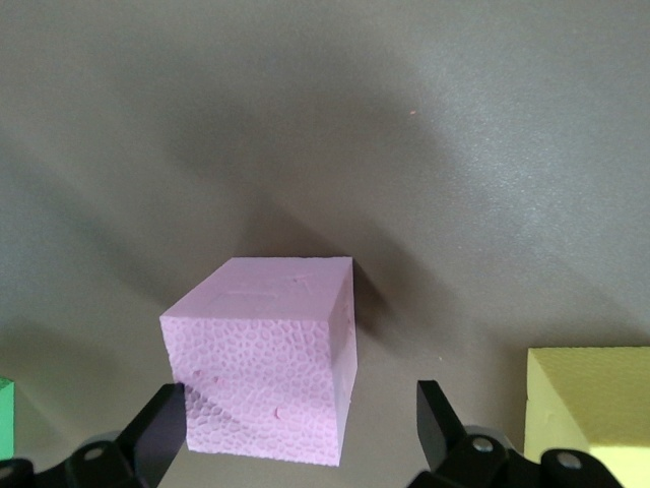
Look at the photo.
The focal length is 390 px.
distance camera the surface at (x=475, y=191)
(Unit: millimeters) about 164 millimeters
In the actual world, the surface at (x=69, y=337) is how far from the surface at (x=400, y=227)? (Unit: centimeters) about 19.6 centimeters
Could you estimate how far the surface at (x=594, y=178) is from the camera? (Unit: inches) about 6.1 inches
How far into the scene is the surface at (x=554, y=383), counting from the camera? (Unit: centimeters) about 15.7 centimeters
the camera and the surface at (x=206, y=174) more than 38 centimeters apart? no
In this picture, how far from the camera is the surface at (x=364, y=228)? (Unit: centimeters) about 17.6 centimeters
